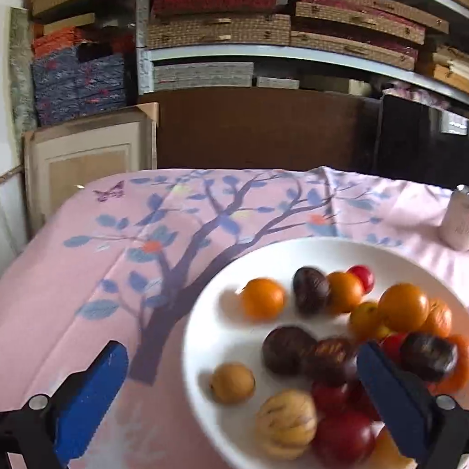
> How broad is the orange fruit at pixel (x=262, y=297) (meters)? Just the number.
0.036
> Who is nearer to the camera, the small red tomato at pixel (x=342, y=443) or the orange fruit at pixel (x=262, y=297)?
small red tomato
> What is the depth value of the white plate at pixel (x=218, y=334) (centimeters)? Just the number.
21.0
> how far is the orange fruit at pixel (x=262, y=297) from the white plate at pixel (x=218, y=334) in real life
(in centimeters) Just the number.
4.5
